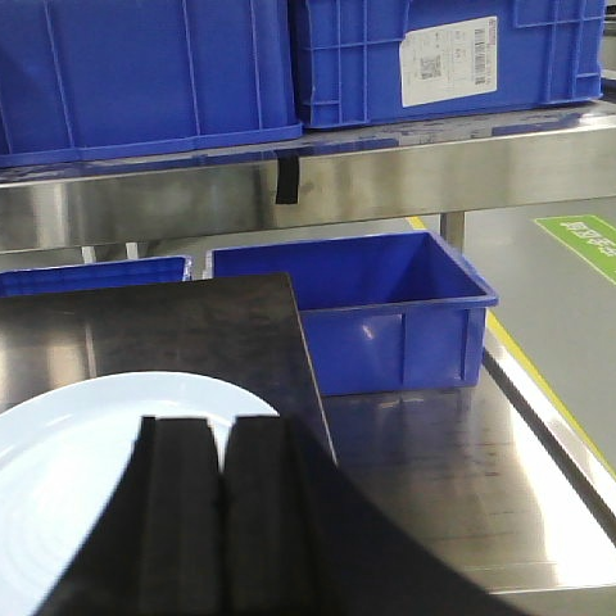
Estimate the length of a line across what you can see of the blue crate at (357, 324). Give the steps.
True size ≈ 27.3 cm
Edge pixels: (350, 237), (363, 392)
Size in the image = √((363 − 350)² + (392 − 237)²) = 156 px
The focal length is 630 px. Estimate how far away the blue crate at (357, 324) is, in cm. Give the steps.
Distance = focal length × true size ÷ size in the image = 630 × 27.3 ÷ 156 = 110.2 cm
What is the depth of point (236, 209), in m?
0.536
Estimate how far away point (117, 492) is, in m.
0.093
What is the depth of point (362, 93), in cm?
68.3
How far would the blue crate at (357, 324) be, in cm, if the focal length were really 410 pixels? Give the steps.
Distance = focal length × true size ÷ size in the image = 410 × 27.3 ÷ 156 = 71.8 cm
